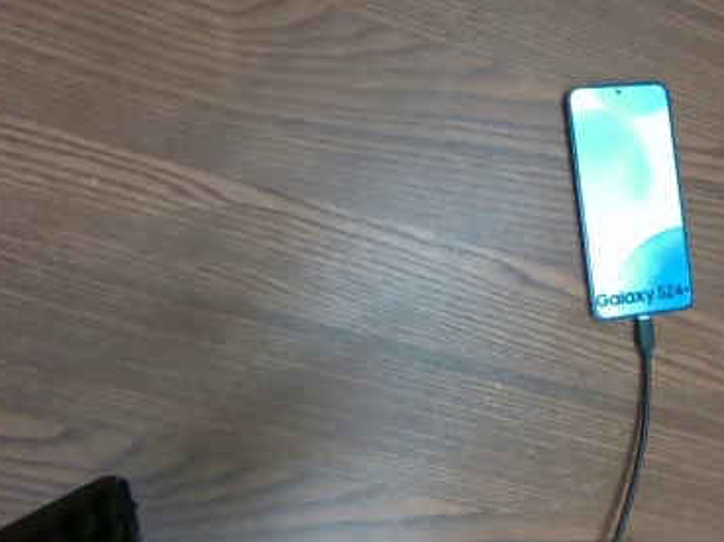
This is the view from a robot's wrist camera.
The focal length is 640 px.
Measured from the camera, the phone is 0.43 m away.
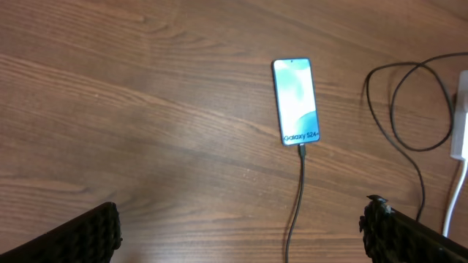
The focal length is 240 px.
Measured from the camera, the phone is 0.43 m away.
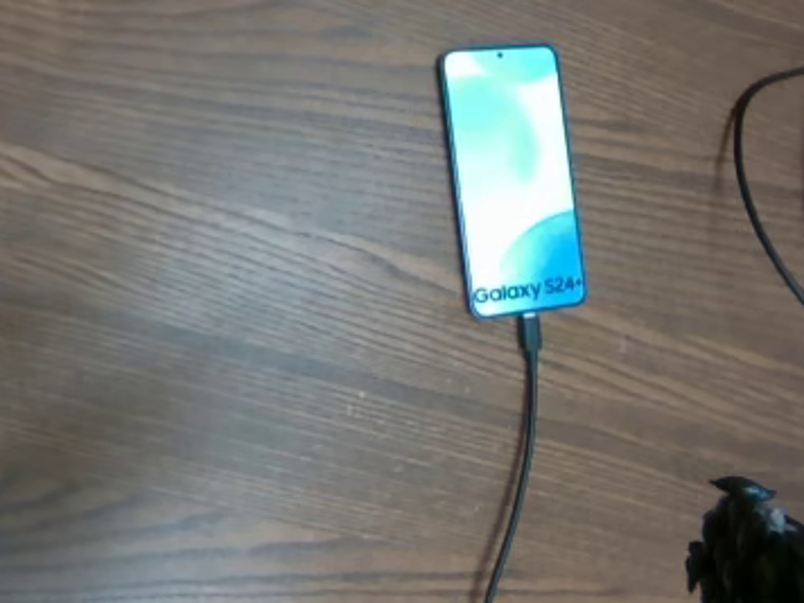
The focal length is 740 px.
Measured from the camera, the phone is 0.43 m away.
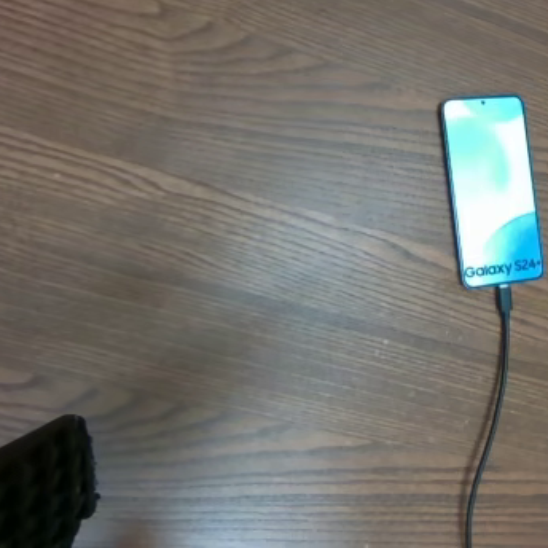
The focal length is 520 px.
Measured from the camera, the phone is 0.43 m away.
